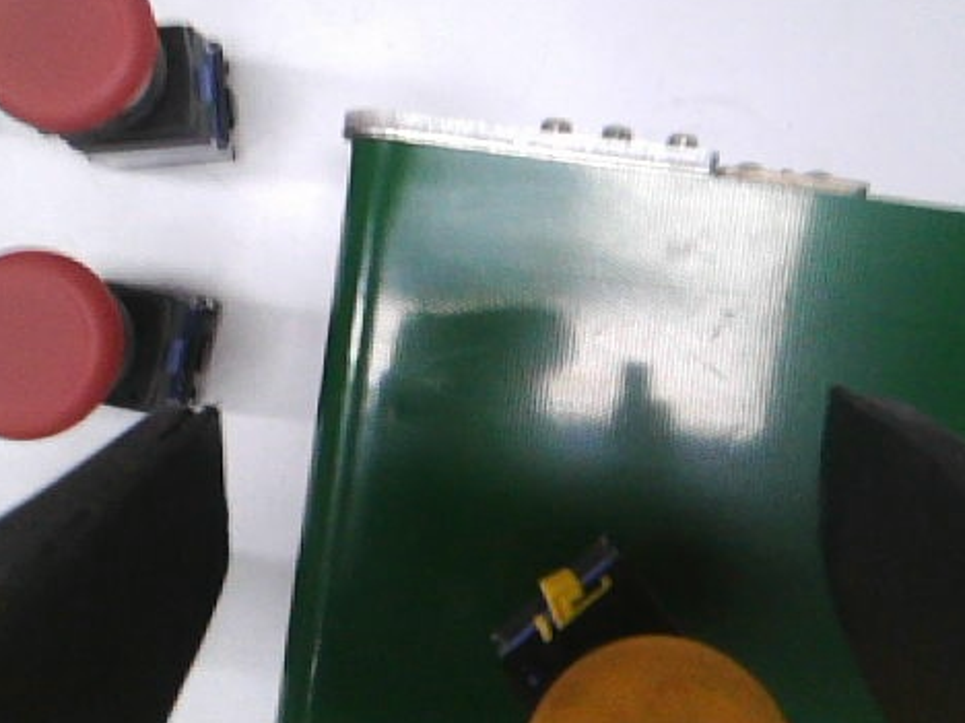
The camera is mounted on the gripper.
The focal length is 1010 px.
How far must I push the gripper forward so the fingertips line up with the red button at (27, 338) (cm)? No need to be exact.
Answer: 9 cm
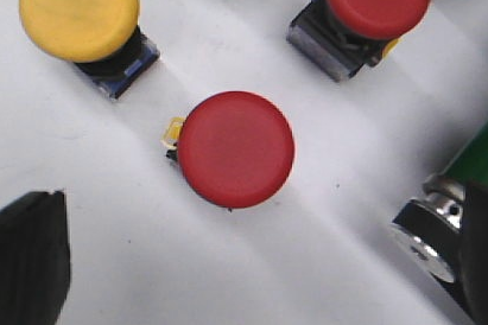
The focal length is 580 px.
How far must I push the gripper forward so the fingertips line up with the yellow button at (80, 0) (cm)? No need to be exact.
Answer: 9 cm
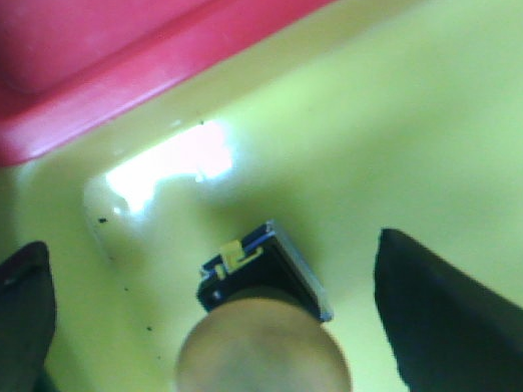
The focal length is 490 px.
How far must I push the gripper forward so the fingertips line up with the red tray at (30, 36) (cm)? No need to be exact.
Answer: 9 cm
